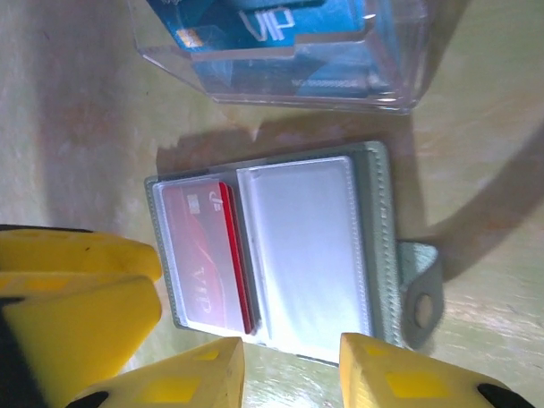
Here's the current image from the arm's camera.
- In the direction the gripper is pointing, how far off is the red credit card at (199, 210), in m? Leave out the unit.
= 0.109
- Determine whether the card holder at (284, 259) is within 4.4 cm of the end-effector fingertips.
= No
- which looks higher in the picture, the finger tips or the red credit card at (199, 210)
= The red credit card at (199, 210)
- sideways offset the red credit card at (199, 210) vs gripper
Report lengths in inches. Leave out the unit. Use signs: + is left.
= 1.9
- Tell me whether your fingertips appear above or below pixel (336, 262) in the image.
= Below
